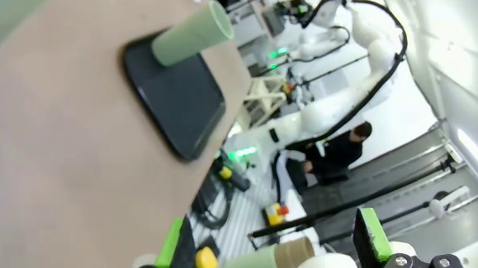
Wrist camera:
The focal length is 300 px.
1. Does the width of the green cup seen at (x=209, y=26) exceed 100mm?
No.
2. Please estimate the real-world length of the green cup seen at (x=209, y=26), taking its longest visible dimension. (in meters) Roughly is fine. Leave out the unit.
0.18
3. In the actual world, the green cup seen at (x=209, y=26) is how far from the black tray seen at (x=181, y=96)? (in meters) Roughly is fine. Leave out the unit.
0.18
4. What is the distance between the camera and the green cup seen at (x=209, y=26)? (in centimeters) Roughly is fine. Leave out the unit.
55
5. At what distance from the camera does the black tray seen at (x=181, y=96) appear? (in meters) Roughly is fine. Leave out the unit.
0.65
